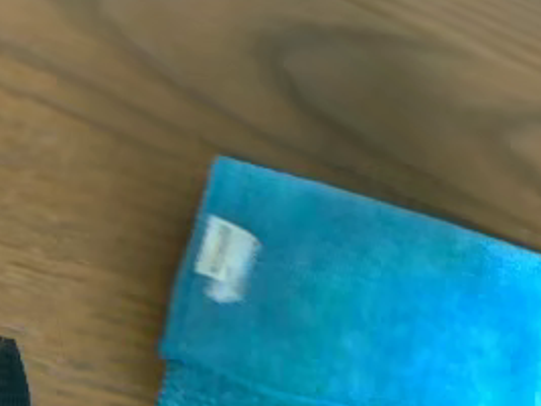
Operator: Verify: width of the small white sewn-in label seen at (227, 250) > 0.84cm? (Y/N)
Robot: Y.
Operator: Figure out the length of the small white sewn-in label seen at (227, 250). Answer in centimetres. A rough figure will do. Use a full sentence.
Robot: The length of the small white sewn-in label seen at (227, 250) is about 3cm.
